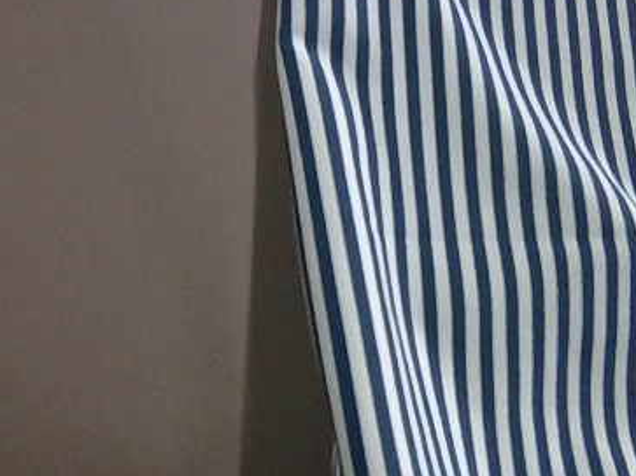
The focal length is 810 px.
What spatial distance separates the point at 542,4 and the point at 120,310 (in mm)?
136

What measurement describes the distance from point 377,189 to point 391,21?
0.143 feet

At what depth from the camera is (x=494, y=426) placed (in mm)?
192

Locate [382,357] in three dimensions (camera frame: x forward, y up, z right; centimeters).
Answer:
(17.3, -2.6, 1.4)

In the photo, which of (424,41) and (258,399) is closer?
(258,399)

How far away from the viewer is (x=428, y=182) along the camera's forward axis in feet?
0.656

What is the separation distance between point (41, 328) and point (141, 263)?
0.025 metres

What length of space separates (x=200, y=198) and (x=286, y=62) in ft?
0.130

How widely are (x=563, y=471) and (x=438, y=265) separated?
0.191ft

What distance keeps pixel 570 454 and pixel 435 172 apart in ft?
0.250

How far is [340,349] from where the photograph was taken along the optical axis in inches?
6.80

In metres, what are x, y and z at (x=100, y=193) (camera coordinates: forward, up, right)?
(0.182, 0.010, -0.048)

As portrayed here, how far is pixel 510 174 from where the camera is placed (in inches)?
7.98

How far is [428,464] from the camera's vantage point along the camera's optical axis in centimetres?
17.3

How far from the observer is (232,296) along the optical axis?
0.605 feet

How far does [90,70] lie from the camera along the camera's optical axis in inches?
7.37

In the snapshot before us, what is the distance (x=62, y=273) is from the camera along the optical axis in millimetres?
177

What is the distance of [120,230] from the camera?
0.182 meters

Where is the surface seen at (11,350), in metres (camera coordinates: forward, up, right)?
(0.172, -0.024, -0.063)

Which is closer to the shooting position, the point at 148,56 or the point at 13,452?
the point at 13,452

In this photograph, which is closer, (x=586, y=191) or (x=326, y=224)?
(x=326, y=224)
